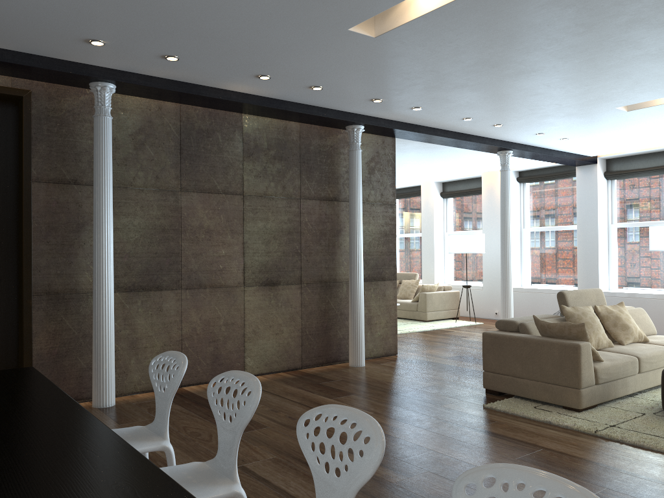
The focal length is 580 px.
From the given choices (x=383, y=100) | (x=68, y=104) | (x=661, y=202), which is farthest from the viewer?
(x=661, y=202)

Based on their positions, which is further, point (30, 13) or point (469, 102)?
point (469, 102)

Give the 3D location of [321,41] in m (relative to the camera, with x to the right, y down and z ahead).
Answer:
(-0.08, -1.61, 4.47)

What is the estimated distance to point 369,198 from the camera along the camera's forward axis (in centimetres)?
741

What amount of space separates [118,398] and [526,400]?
12.4 ft

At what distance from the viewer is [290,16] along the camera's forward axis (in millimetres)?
4000

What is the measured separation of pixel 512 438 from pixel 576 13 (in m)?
3.03

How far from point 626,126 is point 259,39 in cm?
540

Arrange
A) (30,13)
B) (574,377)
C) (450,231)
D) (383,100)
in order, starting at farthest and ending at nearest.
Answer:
(450,231) > (383,100) > (574,377) > (30,13)

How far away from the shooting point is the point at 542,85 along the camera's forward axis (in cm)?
570

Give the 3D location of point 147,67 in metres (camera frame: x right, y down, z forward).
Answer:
(-1.62, -1.59, 5.06)

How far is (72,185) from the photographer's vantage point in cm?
527

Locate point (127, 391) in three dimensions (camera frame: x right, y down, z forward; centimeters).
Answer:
(-197, 137, 553)

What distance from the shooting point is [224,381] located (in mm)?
2483

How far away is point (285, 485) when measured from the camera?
333 cm

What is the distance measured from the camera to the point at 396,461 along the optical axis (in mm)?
3706

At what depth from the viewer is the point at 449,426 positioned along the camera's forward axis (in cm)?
444

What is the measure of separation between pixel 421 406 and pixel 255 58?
10.9ft

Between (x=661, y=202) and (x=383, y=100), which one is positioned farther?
(x=661, y=202)

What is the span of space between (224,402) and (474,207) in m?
10.9

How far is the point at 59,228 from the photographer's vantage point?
520 cm

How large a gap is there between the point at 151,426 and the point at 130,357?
109 inches

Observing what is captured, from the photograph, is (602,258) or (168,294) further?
(602,258)
